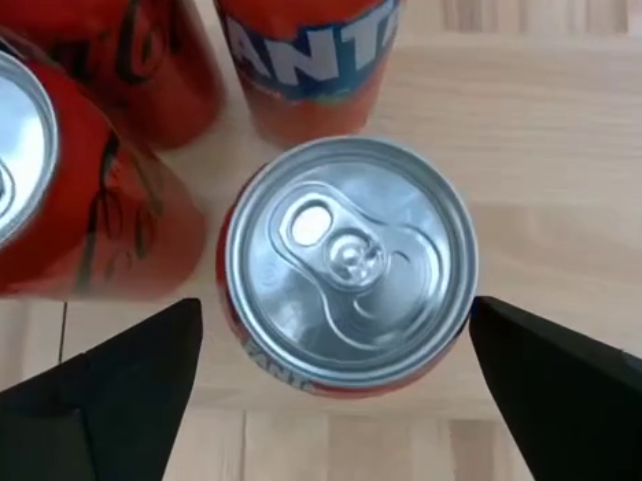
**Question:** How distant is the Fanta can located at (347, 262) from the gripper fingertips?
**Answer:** Approximately 0.020 metres.

